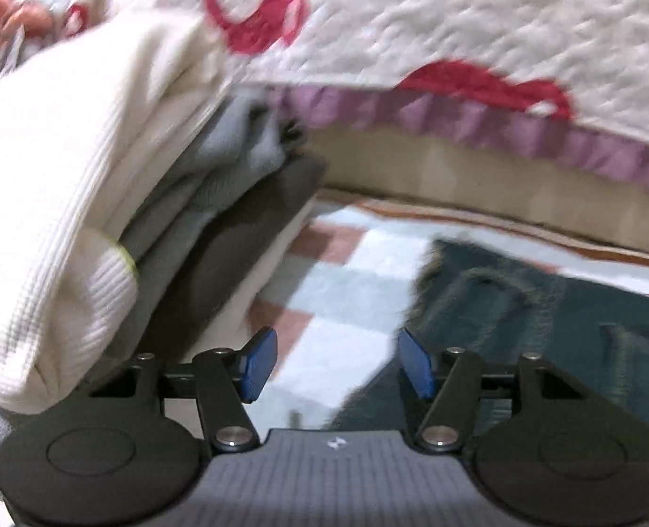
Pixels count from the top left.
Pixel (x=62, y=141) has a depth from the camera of 0.10 metres.
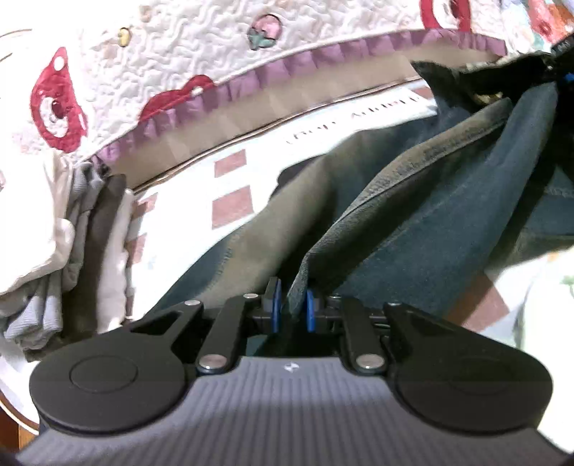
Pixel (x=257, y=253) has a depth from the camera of 0.24 metres.
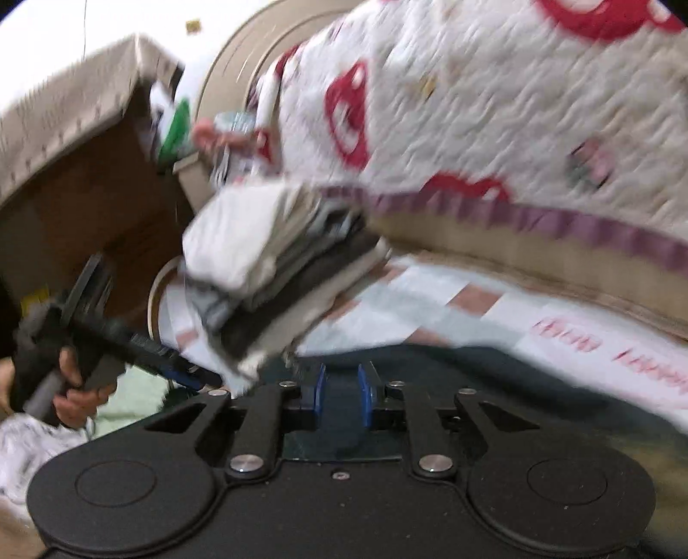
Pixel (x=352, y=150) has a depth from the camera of 0.68 metres.
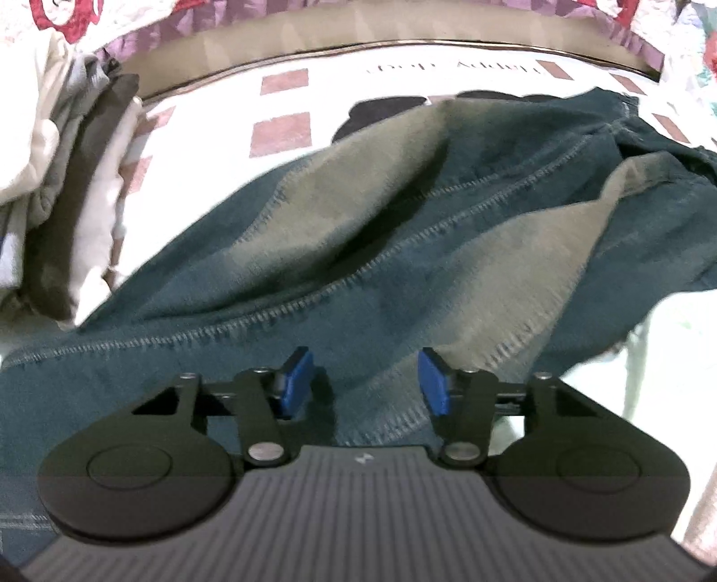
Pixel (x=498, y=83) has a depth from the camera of 0.38 metres.
